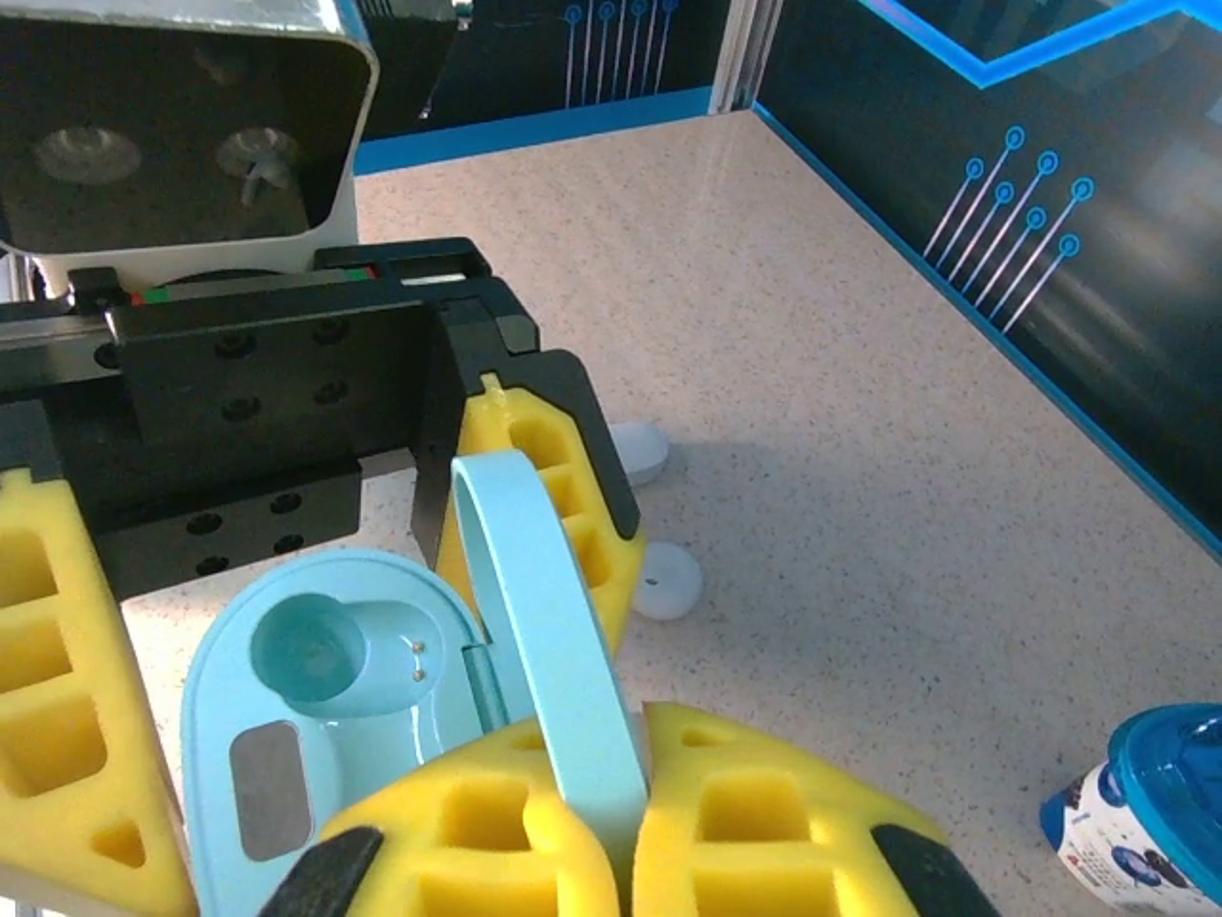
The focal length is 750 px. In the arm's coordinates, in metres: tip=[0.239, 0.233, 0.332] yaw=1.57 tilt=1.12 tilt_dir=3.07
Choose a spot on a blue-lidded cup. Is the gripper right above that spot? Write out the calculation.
Blue-lidded cup: at (1135, 826)
Spot straight below the gripper: below the picture
Offset right in the picture ≈ 0.269 m
Offset up in the picture ≈ 0.046 m
Picture right, in the arm's axes = (cos(yaw), sin(yaw)) = (cos(1.57), sin(1.57)) = (0.001, 1.000)
Picture up, in the arm's axes = (-sin(yaw), cos(yaw)) = (-1.000, 0.001)
Move = offset right × picture right + offset up × picture up = 0.269 × (0.001, 1.000) + 0.046 × (-1.000, 0.001) = (-0.046, 0.269) m
Target = tip + move = (0.239, 0.233) + (-0.046, 0.269) = (0.193, 0.502) m
Length of the move = √((-0.046)² + 0.269²) = 0.273 m
Lined up (within 0.02 m)? 0.273 ≥ 0.02, so no
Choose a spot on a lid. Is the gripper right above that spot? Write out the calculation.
Lid: at (1165, 753)
Spot straight below the gripper: below the picture
Offset right in the picture ≈ 0.273 m
Offset up in the picture ≈ 0.069 m
Picture right, in the arm's axes = (cos(yaw), sin(yaw)) = (cos(1.57), sin(1.57)) = (0.001, 1.000)
Picture up, in the arm's axes = (-sin(yaw), cos(yaw)) = (-1.000, 0.001)
Move = offset right × picture right + offset up × picture up = 0.273 × (0.001, 1.000) + 0.069 × (-1.000, 0.001) = (-0.069, 0.273) m
Target = tip + move = (0.239, 0.233) + (-0.069, 0.273) = (0.170, 0.506) m
Length of the move = √((-0.069)² + 0.273²) = 0.282 m
Lined up (within 0.02 m)? 0.282 ≥ 0.02, so no
